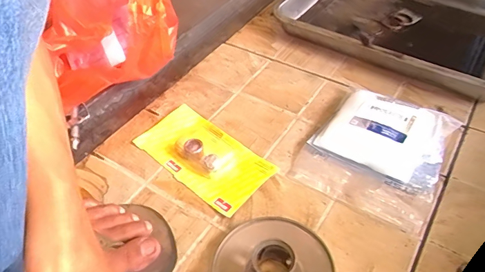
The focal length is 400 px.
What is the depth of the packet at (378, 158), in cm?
49.1
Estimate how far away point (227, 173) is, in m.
0.493
